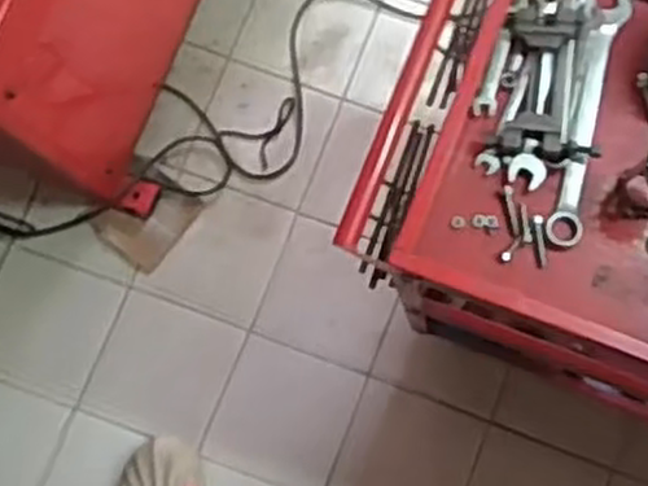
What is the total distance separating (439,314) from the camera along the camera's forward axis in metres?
1.168

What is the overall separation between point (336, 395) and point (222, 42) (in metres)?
0.625

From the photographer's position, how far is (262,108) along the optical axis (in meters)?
1.660

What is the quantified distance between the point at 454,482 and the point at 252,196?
1.853ft

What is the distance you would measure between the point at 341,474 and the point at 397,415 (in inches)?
4.95

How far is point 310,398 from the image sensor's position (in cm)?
156.7

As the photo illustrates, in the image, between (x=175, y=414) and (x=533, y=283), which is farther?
(x=175, y=414)

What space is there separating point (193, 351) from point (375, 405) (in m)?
0.301

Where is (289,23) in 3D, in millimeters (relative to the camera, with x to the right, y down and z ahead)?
(-55, -369, 1673)

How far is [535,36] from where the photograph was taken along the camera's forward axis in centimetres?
89.8

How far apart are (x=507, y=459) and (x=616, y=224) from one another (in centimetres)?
73.7

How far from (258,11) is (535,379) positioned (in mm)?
771

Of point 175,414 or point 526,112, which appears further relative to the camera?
point 175,414

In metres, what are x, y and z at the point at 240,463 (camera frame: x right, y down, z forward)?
(-0.127, 0.345, 1.570)

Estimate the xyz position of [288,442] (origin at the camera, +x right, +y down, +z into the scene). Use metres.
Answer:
(-0.052, 0.313, 1.564)

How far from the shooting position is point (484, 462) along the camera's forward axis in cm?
152.6

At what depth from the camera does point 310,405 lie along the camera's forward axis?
5.136 ft

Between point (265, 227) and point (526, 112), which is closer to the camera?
point (526, 112)

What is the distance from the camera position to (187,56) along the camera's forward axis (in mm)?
1687

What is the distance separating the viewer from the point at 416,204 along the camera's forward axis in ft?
2.805

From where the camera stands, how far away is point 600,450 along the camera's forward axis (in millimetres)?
1498
